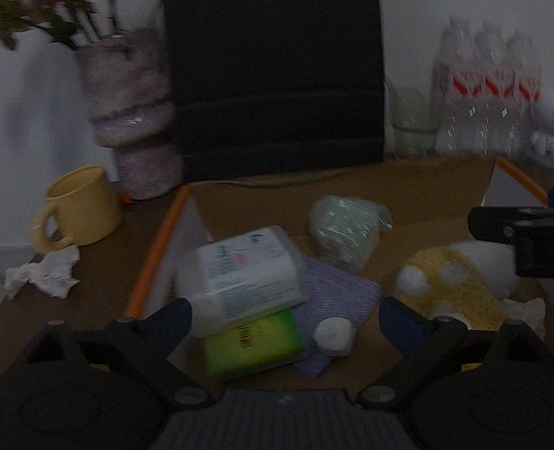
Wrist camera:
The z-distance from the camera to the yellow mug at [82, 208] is 13.6 in.
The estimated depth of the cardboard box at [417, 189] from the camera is 11.9 in.
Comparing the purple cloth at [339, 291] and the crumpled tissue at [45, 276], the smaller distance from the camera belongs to the purple cloth.
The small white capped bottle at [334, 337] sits 8.2 in from the camera.
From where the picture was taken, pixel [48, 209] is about 12.7 in away.
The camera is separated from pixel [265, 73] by 13.4 in.
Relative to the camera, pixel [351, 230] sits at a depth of 9.9 in.
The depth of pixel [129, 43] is 12.7 in.
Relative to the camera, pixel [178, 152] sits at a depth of 18.1 in.
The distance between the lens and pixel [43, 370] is 2.2 in.
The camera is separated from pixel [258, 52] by 12.9 in.
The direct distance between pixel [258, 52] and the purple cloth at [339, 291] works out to 10.7 in.
